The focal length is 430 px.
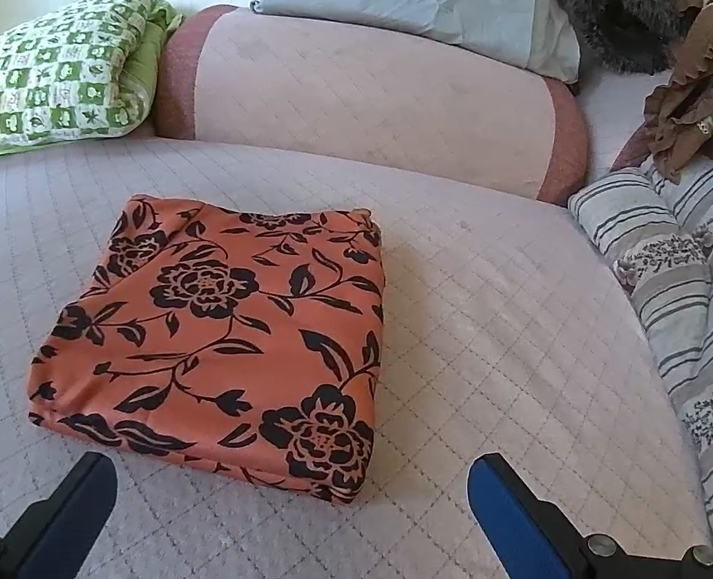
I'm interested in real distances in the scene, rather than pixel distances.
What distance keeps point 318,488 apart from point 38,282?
0.349 metres

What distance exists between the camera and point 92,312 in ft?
0.895

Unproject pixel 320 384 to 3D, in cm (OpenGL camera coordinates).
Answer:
(-2.3, -6.4, -28.0)

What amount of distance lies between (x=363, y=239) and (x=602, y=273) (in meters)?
0.404

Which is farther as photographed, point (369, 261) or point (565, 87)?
point (565, 87)

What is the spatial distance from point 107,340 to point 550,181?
753 mm

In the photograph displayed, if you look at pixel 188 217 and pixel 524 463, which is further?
pixel 188 217

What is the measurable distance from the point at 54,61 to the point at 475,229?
27.86 inches

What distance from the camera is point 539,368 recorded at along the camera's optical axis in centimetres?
40.8

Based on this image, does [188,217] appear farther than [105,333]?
Yes

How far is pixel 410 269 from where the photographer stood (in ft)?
1.592

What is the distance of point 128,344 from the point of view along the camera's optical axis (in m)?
0.267

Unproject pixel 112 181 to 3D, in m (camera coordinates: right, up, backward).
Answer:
(-0.338, 0.160, -0.518)

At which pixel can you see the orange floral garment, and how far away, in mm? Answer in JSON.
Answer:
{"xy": [226, 340], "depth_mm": 290}

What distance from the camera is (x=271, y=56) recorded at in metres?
0.643

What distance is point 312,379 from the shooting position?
0.280 m

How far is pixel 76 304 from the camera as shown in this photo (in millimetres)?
271

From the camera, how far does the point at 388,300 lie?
43.8cm
